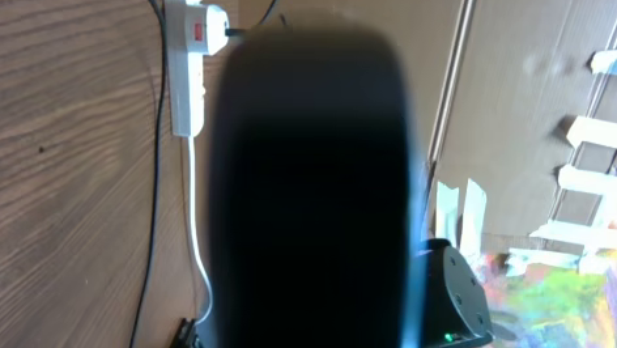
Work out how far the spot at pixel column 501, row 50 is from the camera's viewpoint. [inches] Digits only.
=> 34.4
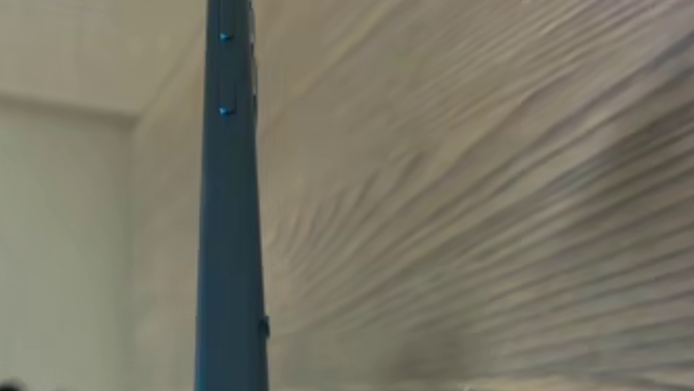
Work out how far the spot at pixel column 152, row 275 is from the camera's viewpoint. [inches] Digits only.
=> 31.3
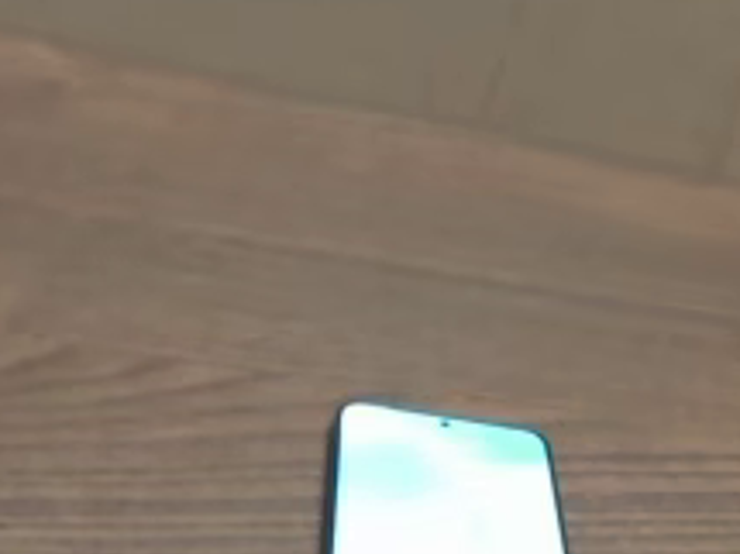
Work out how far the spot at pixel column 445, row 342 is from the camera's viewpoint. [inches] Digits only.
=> 17.6
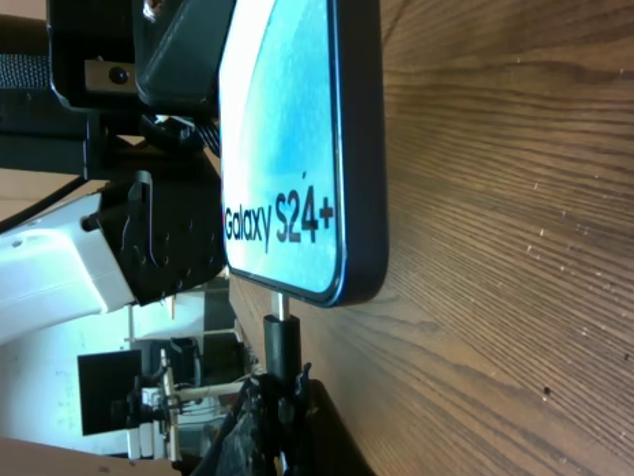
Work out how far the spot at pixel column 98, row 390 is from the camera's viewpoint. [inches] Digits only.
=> 122.0
